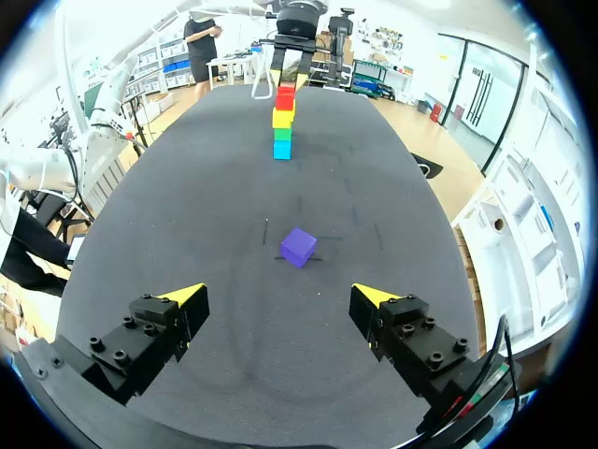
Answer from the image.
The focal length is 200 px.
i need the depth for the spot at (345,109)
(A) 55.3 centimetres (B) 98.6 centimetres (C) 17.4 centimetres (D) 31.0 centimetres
(A) 55.3 centimetres
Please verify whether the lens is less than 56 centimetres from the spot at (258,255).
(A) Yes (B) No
(A) Yes
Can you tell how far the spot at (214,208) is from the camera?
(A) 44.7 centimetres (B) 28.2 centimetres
(B) 28.2 centimetres
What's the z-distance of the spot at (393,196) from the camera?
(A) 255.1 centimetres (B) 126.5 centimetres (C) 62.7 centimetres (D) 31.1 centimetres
(D) 31.1 centimetres
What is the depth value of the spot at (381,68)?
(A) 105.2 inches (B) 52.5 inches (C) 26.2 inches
(A) 105.2 inches
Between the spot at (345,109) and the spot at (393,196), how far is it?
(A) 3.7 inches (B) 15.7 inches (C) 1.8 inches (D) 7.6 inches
(B) 15.7 inches
